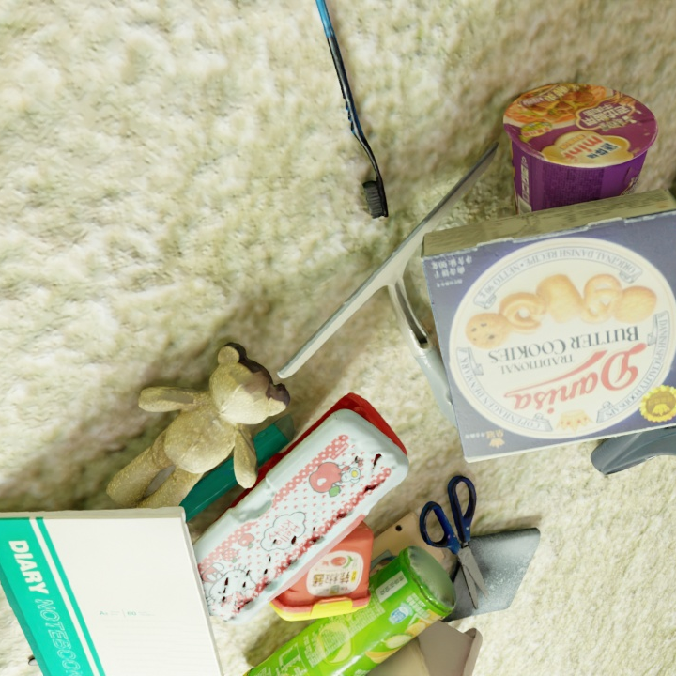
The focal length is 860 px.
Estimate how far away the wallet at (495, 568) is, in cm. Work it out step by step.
Opposite edges: (444, 620), (538, 530)
Real size ~ 14.2 cm
Size in pixels = sqrt((538 - 444)**2 + (620 - 530)**2) = 130 px
Depth = focal length * real size / size in pixels = 860 * 14.2 / 130 = 93.9 cm
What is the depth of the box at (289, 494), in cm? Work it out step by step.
Opposite edges: (205, 599), (391, 428)
Real size ~ 19.3 cm
Size in pixels = sqrt((391 - 205)**2 + (599 - 428)**2) = 253 px
Depth = focal length * real size / size in pixels = 860 * 19.3 / 253 = 65.6 cm
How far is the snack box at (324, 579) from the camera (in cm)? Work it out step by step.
Opposite edges: (277, 614), (372, 531)
Real size ~ 11.0 cm
Size in pixels = sqrt((372 - 277)**2 + (614 - 531)**2) = 126 px
Depth = focal length * real size / size in pixels = 860 * 11.0 / 126 = 75.1 cm
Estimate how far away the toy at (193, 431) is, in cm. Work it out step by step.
Opposite edges: (109, 495), (287, 389)
Real size ~ 15.3 cm
Size in pixels = sqrt((287 - 109)**2 + (495 - 389)**2) = 207 px
Depth = focal length * real size / size in pixels = 860 * 15.3 / 207 = 63.6 cm
